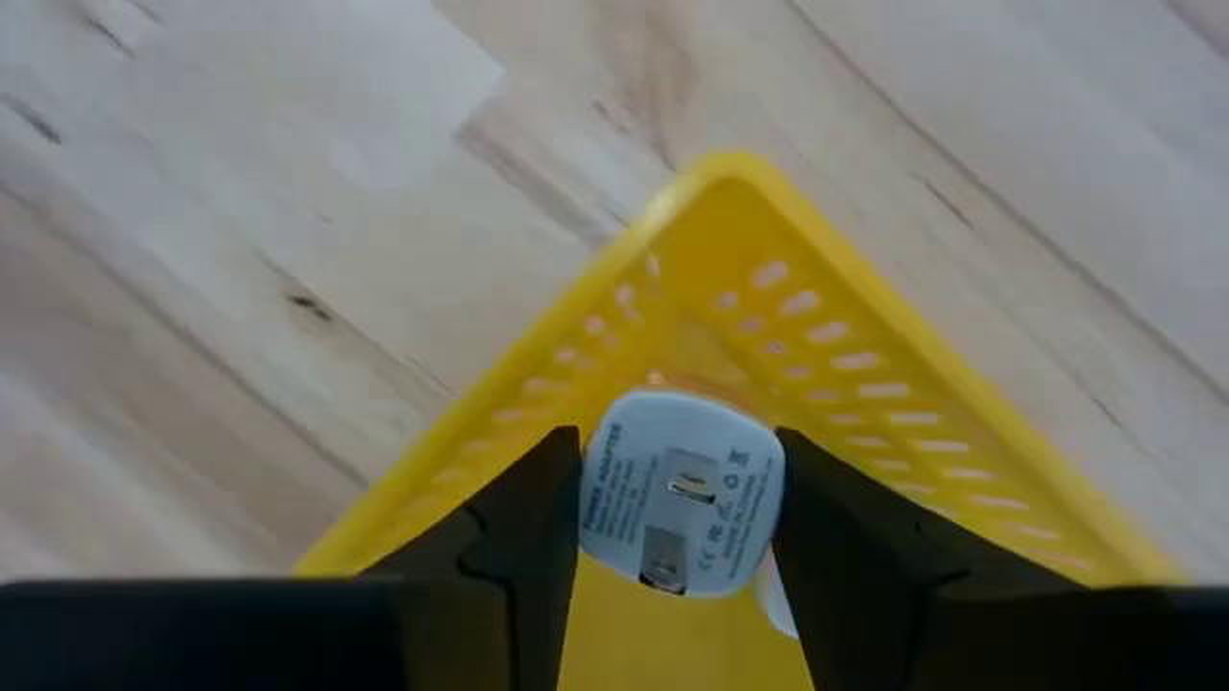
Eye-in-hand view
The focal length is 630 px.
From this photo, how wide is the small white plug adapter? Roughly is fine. It's about 0.03 m across.
